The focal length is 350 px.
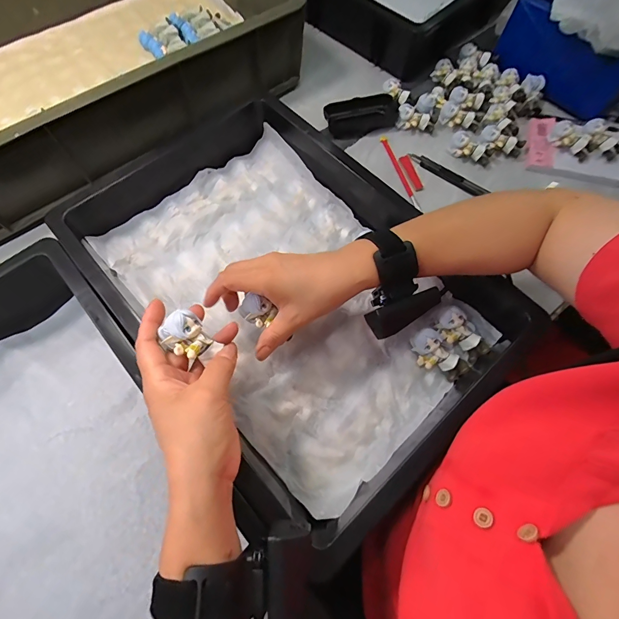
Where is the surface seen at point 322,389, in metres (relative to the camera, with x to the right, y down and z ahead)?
(0.013, 0.085, 0.367)

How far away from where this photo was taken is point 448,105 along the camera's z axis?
524 mm

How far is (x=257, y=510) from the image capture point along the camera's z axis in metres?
0.27

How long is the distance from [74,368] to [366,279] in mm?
333

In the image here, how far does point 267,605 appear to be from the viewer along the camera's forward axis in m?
0.22

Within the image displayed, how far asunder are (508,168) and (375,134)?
20.3 cm

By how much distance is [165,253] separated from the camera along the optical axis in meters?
0.43

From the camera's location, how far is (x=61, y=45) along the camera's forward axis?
0.58m

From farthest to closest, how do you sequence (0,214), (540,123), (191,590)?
1. (540,123)
2. (0,214)
3. (191,590)

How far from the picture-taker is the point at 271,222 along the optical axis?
1.475 ft

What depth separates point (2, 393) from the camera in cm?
37.1

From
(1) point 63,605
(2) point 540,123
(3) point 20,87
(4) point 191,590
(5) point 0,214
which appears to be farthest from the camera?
(3) point 20,87

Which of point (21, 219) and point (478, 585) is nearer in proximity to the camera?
point (478, 585)

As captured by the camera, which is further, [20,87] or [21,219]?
[20,87]

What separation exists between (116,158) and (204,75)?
16.9 centimetres

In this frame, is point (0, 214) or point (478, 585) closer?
point (478, 585)

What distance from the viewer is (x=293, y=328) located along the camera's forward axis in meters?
0.32

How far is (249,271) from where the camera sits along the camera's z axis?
0.31m

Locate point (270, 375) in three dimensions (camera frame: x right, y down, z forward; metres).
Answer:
(-0.043, 0.072, 0.376)

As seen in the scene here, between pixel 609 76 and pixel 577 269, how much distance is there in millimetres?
374

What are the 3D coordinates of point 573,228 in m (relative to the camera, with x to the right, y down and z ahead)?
(0.216, -0.067, 0.282)

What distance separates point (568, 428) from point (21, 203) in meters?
0.62

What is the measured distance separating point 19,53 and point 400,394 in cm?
80.0
